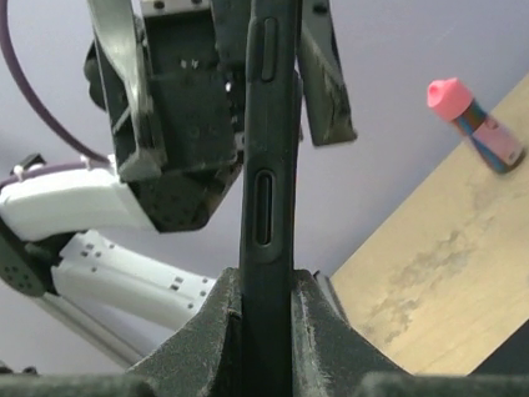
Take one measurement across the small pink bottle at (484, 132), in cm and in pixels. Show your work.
Real size ≈ 13.5 cm
Opposite edges: (434, 82), (517, 165)
Apparent size = √((517 - 434)² + (165 - 82)²) = 117 px
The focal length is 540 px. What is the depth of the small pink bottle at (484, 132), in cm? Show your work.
Depth = focal length × real size / apparent size = 540 × 13.5 / 117 = 62.3 cm
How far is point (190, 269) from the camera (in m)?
0.832
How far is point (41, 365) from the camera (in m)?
0.930
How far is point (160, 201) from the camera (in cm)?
41.7
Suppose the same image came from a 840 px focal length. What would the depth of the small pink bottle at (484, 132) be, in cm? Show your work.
Depth = focal length × real size / apparent size = 840 × 13.5 / 117 = 96.9 cm
